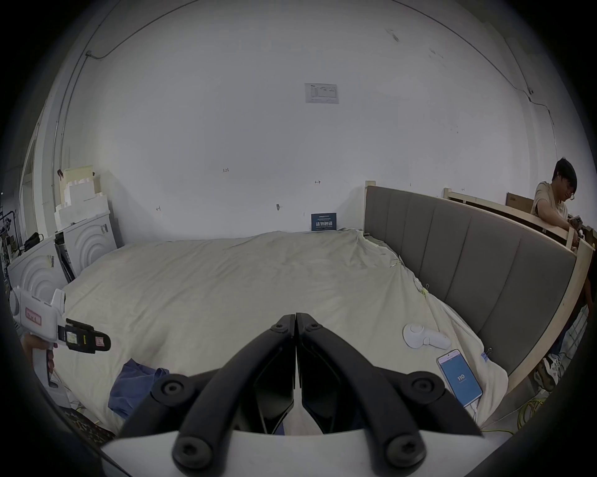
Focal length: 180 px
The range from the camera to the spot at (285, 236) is 43.4 in.
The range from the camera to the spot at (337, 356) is 2.4 in.
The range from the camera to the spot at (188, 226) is 46.5 in.
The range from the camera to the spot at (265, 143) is 40.7 in.
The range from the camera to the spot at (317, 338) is 2.9 in.
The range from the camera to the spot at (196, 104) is 34.7 in.
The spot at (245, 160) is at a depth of 41.9 in.
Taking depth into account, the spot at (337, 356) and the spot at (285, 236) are 41.2 in apart.
